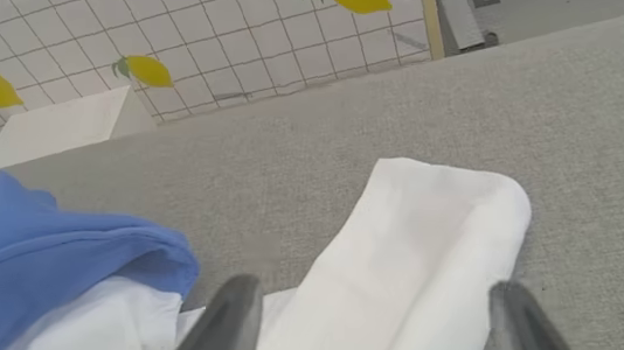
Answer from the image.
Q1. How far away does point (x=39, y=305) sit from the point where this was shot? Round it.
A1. 0.21 metres from the camera.

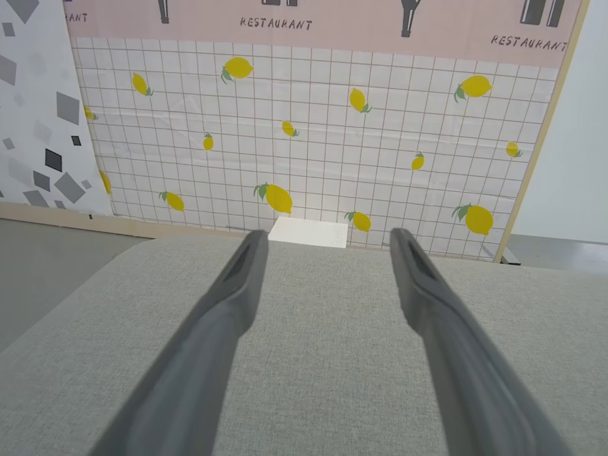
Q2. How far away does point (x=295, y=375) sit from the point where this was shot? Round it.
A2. 0.25 metres from the camera.

